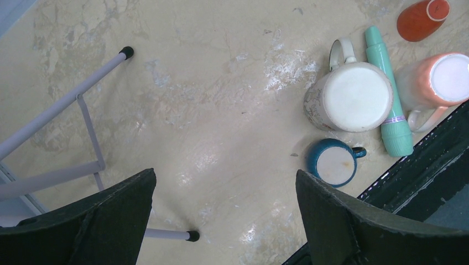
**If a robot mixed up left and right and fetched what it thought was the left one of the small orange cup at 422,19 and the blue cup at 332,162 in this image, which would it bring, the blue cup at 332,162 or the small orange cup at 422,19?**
the small orange cup

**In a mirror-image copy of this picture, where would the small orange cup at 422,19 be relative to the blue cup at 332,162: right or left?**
left

